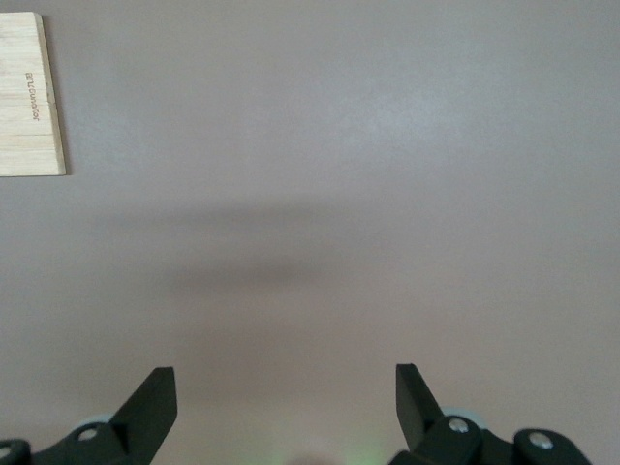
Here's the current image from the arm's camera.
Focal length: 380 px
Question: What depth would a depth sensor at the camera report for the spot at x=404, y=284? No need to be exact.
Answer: 0.61 m

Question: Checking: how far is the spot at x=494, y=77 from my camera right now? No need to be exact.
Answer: 0.54 m

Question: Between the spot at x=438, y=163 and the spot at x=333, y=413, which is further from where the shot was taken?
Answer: The spot at x=333, y=413

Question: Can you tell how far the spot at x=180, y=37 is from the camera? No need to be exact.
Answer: 0.55 m

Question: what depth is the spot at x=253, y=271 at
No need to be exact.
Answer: 0.62 m

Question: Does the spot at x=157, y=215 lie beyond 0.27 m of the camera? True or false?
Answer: True

